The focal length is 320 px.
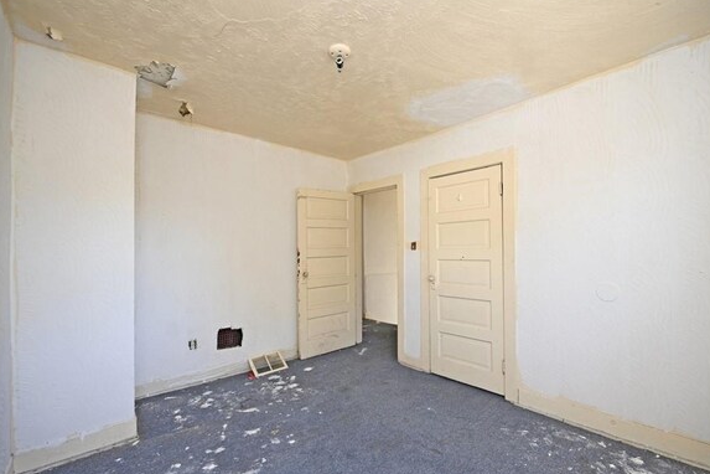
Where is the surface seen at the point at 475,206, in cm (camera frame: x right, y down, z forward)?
(113, -28, 294)

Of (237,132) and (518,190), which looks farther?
(237,132)

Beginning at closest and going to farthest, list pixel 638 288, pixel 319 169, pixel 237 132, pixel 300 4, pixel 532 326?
1. pixel 300 4
2. pixel 638 288
3. pixel 532 326
4. pixel 237 132
5. pixel 319 169

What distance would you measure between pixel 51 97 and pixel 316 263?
8.47 ft

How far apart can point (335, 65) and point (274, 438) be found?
8.23 ft

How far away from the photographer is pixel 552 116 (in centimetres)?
242

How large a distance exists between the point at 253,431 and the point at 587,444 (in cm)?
225

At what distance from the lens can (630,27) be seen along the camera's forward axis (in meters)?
1.72

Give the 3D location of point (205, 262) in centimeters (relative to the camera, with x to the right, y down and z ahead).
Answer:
(-148, 26, 325)

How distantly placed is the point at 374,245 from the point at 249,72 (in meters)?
4.12

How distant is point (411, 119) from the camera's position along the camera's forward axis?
297cm

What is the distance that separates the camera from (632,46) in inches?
73.9

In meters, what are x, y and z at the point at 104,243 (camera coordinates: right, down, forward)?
(-1.63, 0.05, 2.18)

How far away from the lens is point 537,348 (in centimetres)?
245

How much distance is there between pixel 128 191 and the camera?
2.26 m

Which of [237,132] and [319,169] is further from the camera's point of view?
[319,169]

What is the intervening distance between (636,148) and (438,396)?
2374mm

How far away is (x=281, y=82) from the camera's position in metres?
2.35

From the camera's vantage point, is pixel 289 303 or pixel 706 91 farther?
pixel 289 303

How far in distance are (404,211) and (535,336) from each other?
5.90ft

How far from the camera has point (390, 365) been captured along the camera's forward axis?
3504 mm

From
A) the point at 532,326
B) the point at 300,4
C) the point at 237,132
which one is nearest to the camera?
the point at 300,4

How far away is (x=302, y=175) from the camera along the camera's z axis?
3989mm
